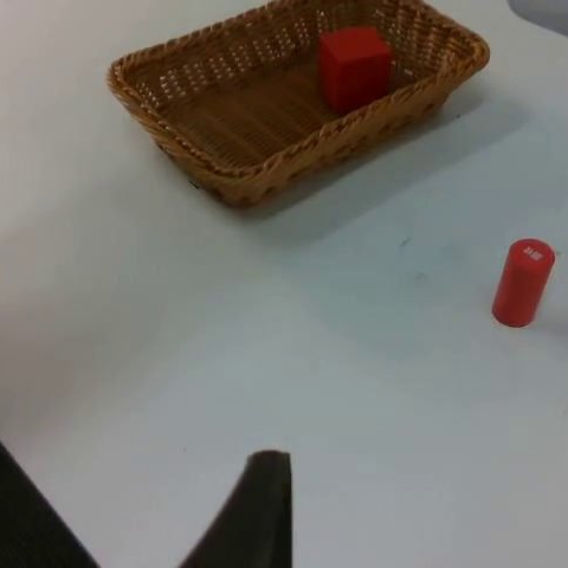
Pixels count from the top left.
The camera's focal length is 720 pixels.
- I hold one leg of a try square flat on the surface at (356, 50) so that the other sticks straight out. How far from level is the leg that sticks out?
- 87 deg
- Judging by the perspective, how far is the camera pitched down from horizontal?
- 47 deg
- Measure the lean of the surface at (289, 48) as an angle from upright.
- 15 deg
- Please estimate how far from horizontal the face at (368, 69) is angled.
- 88 deg
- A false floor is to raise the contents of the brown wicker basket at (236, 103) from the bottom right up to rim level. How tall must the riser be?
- 2 in
